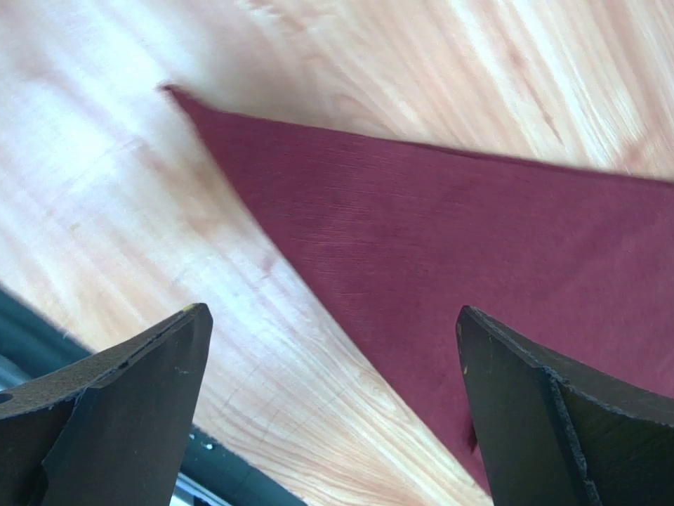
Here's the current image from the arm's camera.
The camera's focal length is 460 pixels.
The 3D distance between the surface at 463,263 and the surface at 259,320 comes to 11.6 cm.
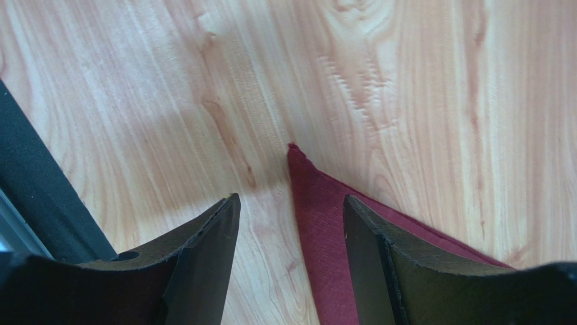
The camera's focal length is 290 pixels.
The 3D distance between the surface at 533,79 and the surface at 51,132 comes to 30.8 cm.
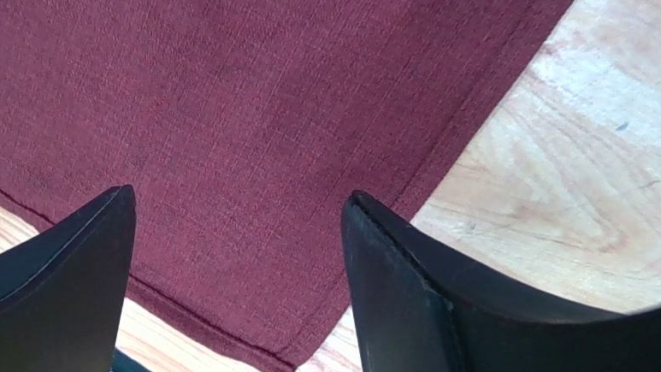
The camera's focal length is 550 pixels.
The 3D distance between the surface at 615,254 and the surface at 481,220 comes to 4.1 cm.
